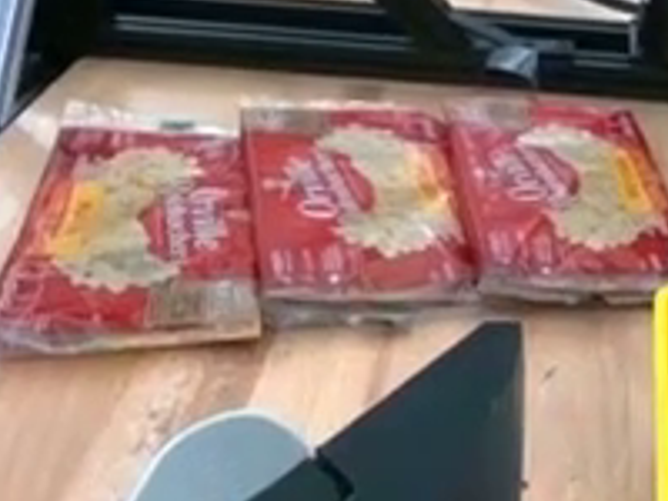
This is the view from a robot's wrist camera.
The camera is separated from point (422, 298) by 44.1 cm.
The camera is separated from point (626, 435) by 38.2 cm.
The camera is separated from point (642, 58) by 60.2 cm.
